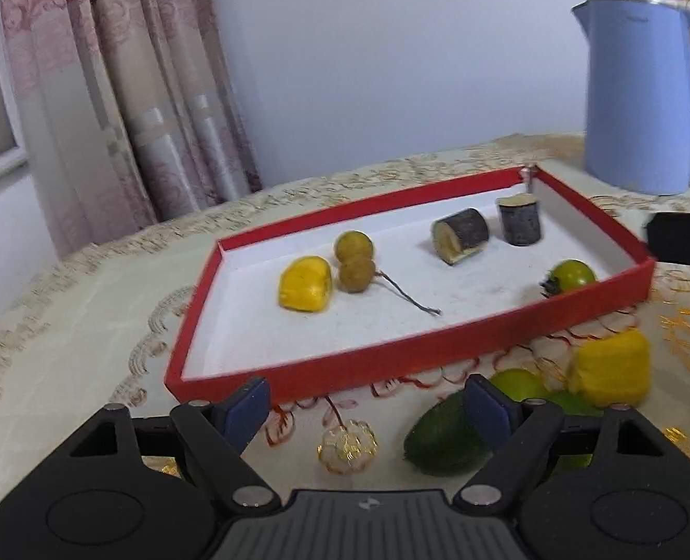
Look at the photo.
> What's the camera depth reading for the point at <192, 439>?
7.8 cm
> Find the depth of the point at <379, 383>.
21.4 cm
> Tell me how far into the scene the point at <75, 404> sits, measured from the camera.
25.2 cm
